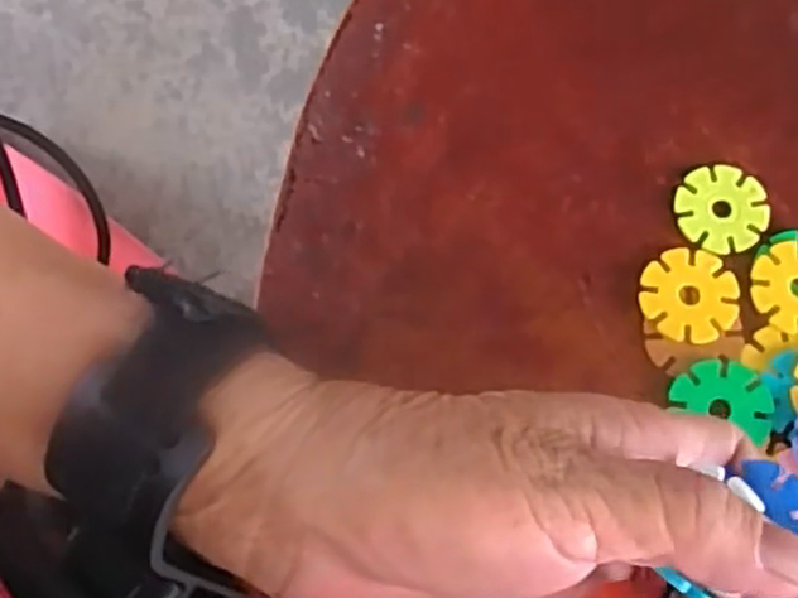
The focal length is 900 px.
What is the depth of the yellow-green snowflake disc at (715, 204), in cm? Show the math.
Edges: (672, 208), (770, 208)
True span ≈ 3.3 cm
Apparent span = 770 − 672 = 98 px
Distance from the camera = focal length × true span / apparent span = 900 × 3.3 / 98 = 30.3 cm
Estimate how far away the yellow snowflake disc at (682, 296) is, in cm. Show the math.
Edges: (637, 296), (740, 296)
True span ≈ 3.4 cm
Apparent span = 740 − 637 = 103 px
Distance from the camera = focal length × true span / apparent span = 900 × 3.4 / 103 = 29.7 cm
